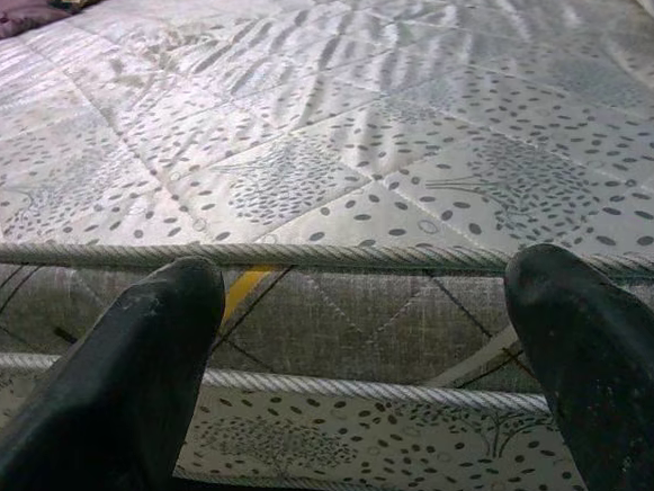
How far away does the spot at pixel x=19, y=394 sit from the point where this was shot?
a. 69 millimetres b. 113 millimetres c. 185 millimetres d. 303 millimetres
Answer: d
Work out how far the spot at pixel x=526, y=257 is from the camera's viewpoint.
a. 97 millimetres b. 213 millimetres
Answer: a
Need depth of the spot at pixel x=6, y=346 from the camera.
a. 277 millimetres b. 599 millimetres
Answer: a
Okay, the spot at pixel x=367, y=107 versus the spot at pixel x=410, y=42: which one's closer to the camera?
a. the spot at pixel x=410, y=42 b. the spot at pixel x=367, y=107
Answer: b
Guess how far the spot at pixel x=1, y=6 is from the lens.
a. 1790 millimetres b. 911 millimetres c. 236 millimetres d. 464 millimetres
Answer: b
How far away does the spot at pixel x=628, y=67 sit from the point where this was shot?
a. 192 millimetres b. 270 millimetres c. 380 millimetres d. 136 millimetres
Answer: c
